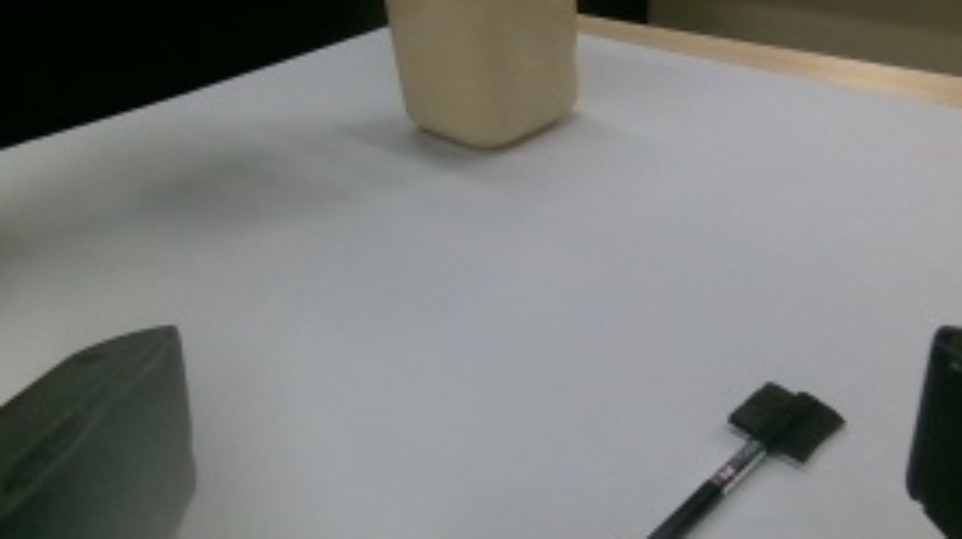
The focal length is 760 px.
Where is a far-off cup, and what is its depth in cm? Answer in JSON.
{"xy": [481, 19], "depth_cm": 37.3}
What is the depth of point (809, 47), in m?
1.493
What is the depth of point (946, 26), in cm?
131.4
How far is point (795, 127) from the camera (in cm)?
39.6
